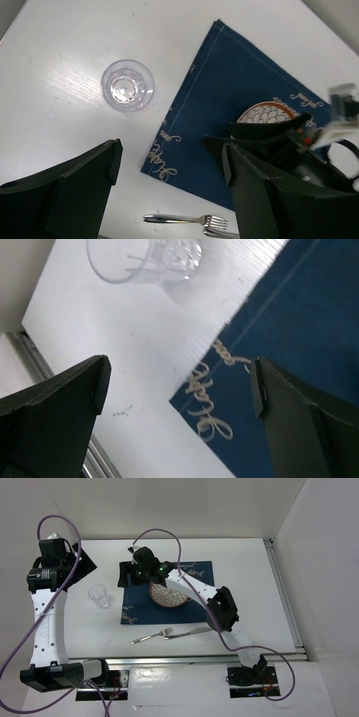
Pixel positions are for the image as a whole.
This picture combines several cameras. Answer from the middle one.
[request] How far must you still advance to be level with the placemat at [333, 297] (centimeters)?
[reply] It's 9.3 centimeters.
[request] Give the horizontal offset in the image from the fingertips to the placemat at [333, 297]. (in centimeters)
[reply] Something like 12.4 centimeters right.
